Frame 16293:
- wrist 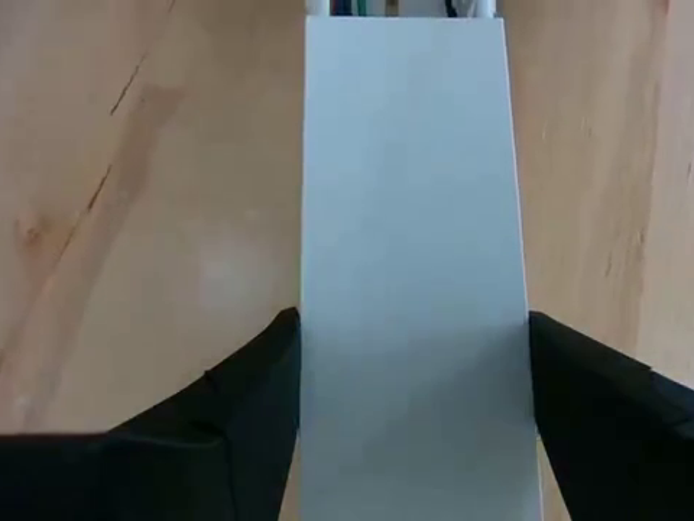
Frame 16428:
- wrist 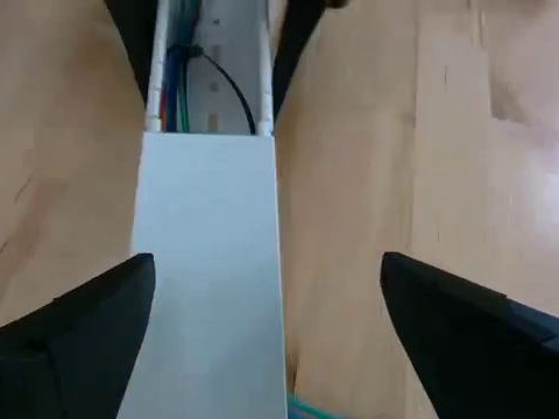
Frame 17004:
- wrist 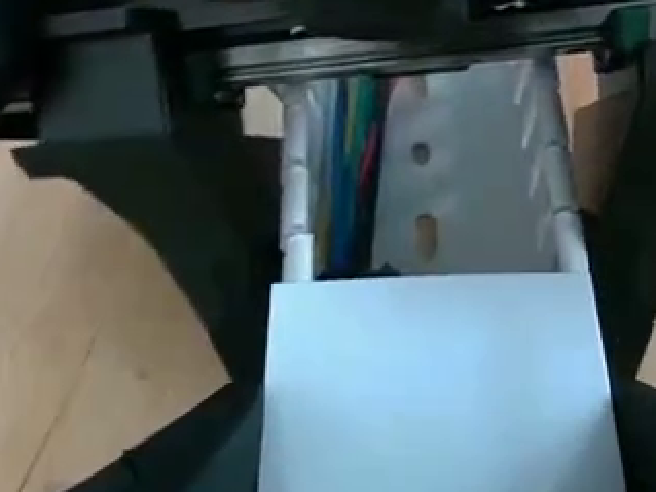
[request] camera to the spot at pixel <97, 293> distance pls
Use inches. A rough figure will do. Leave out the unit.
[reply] 7
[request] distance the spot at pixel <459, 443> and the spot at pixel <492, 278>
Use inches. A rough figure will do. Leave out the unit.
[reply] 1
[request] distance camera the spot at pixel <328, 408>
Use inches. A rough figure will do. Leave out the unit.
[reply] 4
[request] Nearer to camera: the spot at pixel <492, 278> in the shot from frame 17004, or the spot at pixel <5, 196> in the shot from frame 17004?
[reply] spot at pixel <492, 278> in the shot from frame 17004
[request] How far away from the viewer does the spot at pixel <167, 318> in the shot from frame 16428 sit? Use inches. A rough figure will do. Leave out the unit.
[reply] 4
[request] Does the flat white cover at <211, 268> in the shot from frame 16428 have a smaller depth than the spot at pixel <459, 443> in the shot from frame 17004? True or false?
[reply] false
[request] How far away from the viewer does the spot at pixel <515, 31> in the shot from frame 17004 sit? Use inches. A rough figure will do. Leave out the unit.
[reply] 4
